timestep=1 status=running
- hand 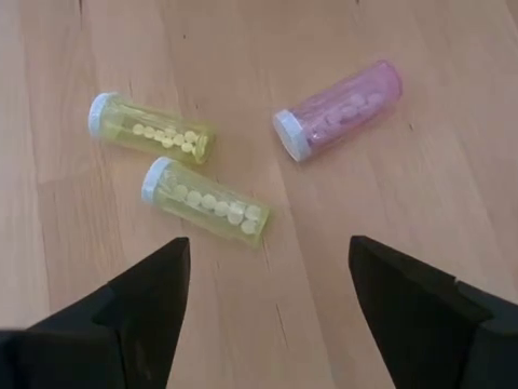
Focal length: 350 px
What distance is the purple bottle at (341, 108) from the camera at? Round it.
The depth is 17 cm.
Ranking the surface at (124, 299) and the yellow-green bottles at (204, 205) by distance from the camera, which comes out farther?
The yellow-green bottles at (204, 205) is deeper.
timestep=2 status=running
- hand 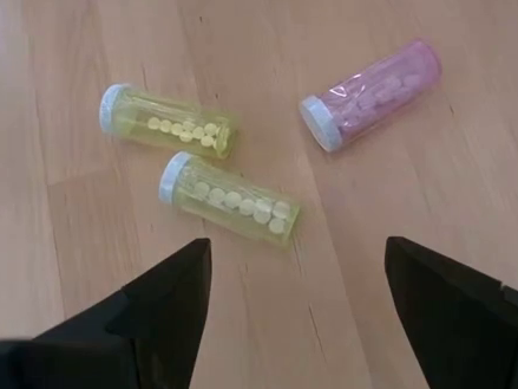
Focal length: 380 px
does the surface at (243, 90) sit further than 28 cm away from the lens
nope
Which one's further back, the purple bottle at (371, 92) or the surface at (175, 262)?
The farther one is the purple bottle at (371, 92).
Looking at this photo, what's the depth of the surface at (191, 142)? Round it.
19 cm, roughly.
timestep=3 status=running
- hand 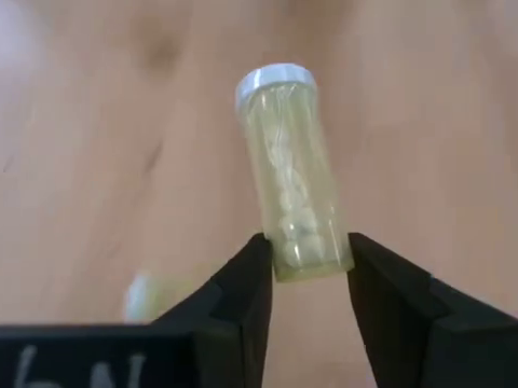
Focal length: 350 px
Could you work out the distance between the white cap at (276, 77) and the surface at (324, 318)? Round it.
I'd say 13 cm.
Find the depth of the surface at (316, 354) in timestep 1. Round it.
The camera is 17 cm from the surface at (316, 354) in timestep 1.
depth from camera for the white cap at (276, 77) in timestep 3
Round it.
The depth is 11 cm.
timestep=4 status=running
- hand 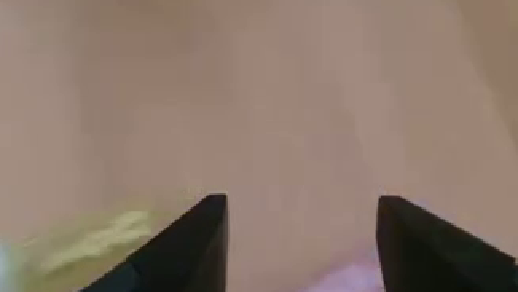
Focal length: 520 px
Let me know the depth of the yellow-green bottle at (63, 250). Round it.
That's 21 cm.
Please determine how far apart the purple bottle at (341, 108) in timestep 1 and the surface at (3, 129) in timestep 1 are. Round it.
Approximately 20 cm.
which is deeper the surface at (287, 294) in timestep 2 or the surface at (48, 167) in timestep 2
The surface at (48, 167) in timestep 2 is more distant.
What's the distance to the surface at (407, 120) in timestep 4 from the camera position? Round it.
The camera is 24 cm from the surface at (407, 120) in timestep 4.
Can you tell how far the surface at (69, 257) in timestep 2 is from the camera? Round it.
20 cm.
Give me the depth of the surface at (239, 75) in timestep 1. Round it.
Around 20 cm.
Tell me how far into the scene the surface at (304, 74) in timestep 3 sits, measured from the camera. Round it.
It's 11 cm away.
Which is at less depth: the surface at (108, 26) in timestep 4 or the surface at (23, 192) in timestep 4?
The surface at (23, 192) in timestep 4.
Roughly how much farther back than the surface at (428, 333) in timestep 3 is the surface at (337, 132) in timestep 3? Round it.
Around 17 cm deeper.
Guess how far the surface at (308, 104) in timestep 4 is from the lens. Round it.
I'd say 24 cm.
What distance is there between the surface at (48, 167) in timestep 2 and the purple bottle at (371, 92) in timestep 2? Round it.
17 cm
